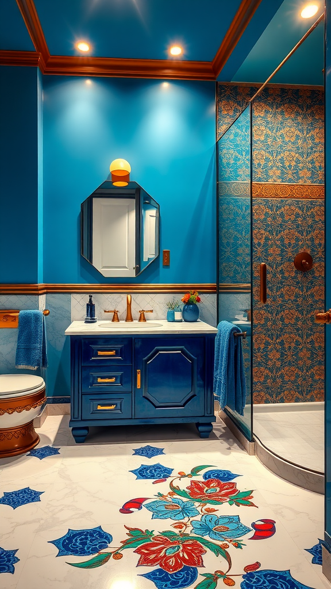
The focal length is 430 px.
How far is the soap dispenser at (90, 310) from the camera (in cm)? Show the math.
Endpoints: (90, 294), (90, 323)
Physical size ≈ 21.7 cm
Size in pixels = 323 - 294 = 29 px
Depth = focal length × physical size / size in pixels = 430 × 21.7 / 29 = 321.8 cm
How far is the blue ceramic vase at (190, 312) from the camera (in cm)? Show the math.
Endpoints: (190, 304), (190, 322)
Physical size ≈ 13.8 cm
Size in pixels = 322 - 304 = 18 px
Depth = focal length × physical size / size in pixels = 430 × 13.8 / 18 = 329.7 cm
